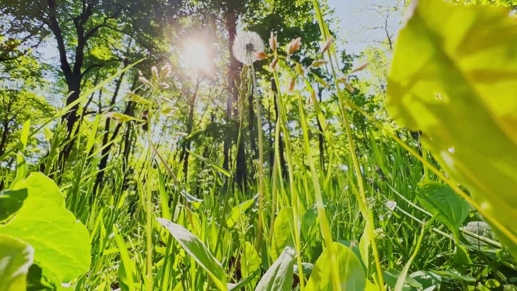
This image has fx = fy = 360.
Input: Okay, the broad green leaf near (443, 204) versus pixel (448, 105): which one's closer to the camera?
(a) pixel (448, 105)
(b) the broad green leaf near (443, 204)
Output: (a)
Input: If I'm looking through this camera, how far away is the plant stem near (260, 161)?
(a) 0.52 m
(b) 1.08 m
(c) 4.70 m
(d) 2.25 m
Output: (a)
Input: How far into the scene is pixel (40, 209), counting from the camera?
(a) 0.31 m
(b) 0.45 m
(c) 0.22 m
Output: (b)
Input: At what distance from the camera does pixel (469, 31) appear?
(a) 0.40 m
(b) 0.81 m
(c) 1.64 m
Output: (a)
Input: Based on this photo, what's the distance between the plant stem near (260, 161) and the broad green leaf near (443, 204)?
(a) 0.52 m
(b) 0.27 m
Output: (b)
